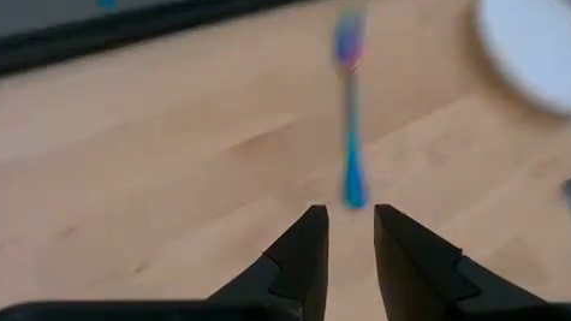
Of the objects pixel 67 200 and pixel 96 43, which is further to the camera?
pixel 96 43

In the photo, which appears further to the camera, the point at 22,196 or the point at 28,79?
the point at 28,79

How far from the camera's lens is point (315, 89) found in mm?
353

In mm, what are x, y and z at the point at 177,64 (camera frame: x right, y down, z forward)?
(-88, -79, 329)

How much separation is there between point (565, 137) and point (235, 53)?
0.371 meters

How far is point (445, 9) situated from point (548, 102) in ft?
0.515

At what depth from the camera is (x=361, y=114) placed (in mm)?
355

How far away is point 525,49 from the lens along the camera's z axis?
440 mm

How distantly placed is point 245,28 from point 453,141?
22.6 centimetres

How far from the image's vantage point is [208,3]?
343 millimetres

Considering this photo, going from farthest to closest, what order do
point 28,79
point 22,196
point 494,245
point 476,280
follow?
point 494,245
point 28,79
point 22,196
point 476,280

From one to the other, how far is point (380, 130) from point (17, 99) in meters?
0.284

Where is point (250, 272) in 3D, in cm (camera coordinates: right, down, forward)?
(-0.6, 2.0, 6.9)

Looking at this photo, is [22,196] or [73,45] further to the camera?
[73,45]

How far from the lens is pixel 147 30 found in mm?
324

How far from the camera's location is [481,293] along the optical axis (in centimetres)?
5.9

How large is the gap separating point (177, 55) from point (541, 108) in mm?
392

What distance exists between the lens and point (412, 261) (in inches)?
2.85

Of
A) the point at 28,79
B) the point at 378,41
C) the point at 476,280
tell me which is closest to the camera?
the point at 476,280

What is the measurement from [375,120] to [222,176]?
0.493 feet

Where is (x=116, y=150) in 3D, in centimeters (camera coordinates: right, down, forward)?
(-12.1, -0.7, 29.1)

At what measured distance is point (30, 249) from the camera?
256mm

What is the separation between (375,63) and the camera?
1.256 feet
